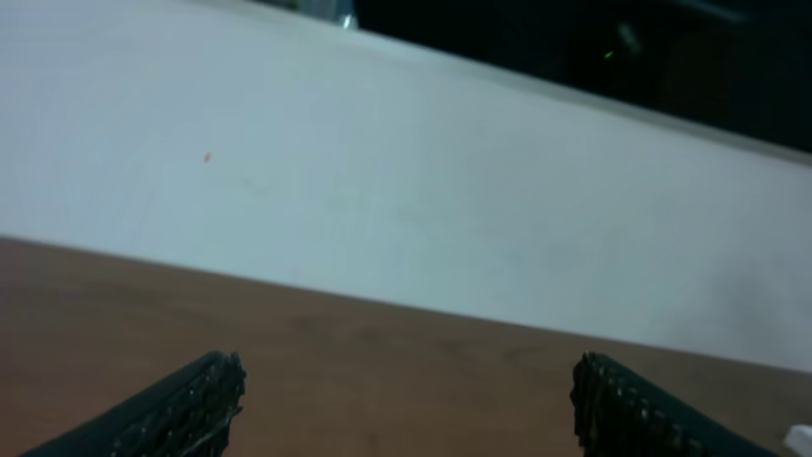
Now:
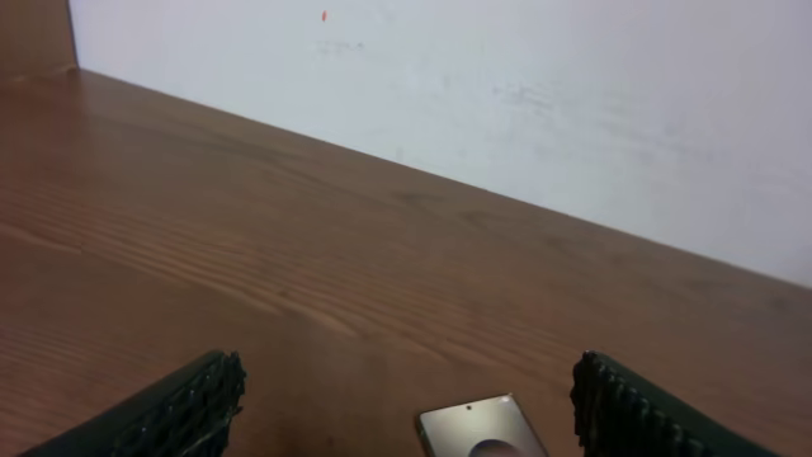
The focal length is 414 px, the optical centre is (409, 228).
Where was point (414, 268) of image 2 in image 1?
[309, 402]
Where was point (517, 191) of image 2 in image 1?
[413, 298]
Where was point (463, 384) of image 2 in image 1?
out of view
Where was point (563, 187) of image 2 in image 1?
[454, 290]
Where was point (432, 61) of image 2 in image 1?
[318, 190]
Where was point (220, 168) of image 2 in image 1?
[93, 318]
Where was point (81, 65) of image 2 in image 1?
out of view
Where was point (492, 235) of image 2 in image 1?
[390, 350]
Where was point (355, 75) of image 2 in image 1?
[245, 207]
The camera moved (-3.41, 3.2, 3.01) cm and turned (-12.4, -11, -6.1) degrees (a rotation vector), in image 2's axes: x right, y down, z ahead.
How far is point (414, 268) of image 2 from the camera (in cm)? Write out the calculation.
Match in image 1: (309, 402)
Lens distortion: small
With the camera's turn undone = (309, 402) rotated by (12.4, 11, 6.1) degrees = (382, 294)
Parallax in x = 382 - 414 = -32 px
Pixels from centre = 382 - 409 = -27 px
Depth = (focal length * move right - pixels from centre * move ahead) / parallax = (414 * (-3.41) - (-27) * 3.01) / (-32) = (-1411.74 - (-81.27)) / (-32) = -1330.47 / (-32) = 41.6 cm
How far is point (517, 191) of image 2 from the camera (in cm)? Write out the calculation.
Match in image 1: (413, 298)
Lens distortion: small
With the camera's turn undone = (413, 298) rotated by (12.4, 11, 6.1) degrees = (490, 212)
Parallax in x = 490 - 517 = -27 px
Pixels from centre = 490 - 409 = 81 px
Depth = (focal length * move right - pixels from centre * move ahead) / parallax = (414 * (-3.41) - 81 * 3.01) / (-27) = (-1411.74 - 243.81) / (-27) = -1655.55 / (-27) = 61.3 cm
